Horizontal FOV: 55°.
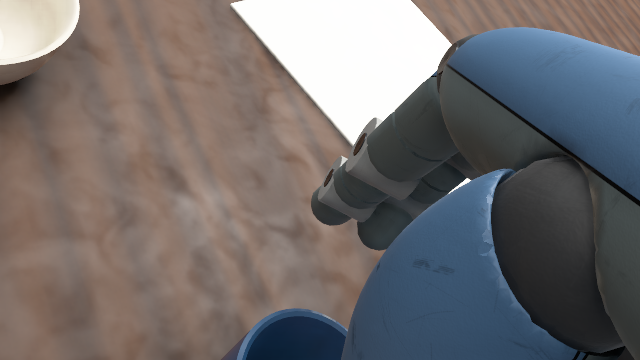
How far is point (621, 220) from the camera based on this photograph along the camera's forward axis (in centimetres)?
9.6

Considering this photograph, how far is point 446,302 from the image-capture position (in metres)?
0.118

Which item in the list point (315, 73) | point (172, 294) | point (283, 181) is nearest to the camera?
point (172, 294)

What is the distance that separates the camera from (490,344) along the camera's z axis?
11.4 centimetres

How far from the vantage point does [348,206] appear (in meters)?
0.293

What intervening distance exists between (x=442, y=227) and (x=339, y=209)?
175 millimetres

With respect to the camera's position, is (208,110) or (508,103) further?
(208,110)

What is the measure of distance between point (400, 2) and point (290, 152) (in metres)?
0.312

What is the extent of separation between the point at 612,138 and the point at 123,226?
0.318 meters

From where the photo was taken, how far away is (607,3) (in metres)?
1.113

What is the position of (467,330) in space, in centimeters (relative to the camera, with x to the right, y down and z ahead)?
(2.8, 2.9, 11.6)

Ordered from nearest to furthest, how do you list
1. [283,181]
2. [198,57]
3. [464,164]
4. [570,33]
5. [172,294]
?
[464,164]
[172,294]
[283,181]
[198,57]
[570,33]

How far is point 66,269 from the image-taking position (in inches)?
13.39

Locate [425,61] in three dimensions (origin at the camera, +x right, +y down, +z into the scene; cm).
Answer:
(11.4, -12.8, 65.9)

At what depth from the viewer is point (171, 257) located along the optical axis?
14.84 inches

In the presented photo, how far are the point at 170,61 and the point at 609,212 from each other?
417mm

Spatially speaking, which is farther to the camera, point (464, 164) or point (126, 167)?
point (126, 167)

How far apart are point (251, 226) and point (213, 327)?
8.1 centimetres

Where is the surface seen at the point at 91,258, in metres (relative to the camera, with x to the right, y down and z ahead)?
(-0.131, 0.045, 0.351)

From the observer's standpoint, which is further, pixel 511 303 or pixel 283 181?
pixel 283 181

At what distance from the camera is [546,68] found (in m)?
0.138

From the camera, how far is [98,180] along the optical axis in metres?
0.382

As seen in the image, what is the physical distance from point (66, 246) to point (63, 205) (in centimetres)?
2.7
